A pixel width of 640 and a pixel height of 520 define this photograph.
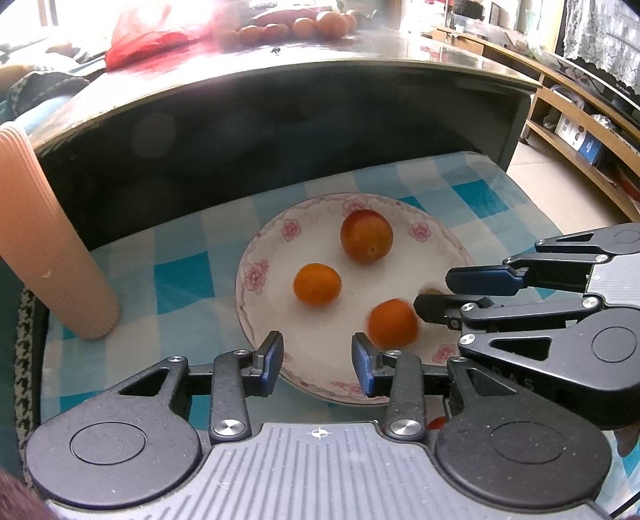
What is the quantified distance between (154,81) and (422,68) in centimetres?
25.4

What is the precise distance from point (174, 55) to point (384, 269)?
0.452 meters

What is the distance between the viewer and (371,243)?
0.228 m

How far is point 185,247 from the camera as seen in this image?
0.269 metres

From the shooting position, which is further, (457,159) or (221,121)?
(457,159)

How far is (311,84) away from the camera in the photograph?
0.220 m

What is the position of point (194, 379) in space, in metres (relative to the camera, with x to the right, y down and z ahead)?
(-0.043, 0.037, 0.091)

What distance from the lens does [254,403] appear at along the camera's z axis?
0.612ft

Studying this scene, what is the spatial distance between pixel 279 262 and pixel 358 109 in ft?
0.546

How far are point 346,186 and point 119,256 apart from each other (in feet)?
0.833

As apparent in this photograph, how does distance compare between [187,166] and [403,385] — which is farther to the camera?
[187,166]

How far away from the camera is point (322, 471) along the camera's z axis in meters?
0.045

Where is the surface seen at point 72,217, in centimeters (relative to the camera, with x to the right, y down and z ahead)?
(-25.2, -5.5, 22.4)

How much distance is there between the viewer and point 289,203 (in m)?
0.297

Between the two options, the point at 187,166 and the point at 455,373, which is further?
the point at 187,166

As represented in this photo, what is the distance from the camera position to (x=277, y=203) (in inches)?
11.69

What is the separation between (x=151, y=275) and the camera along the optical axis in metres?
0.249
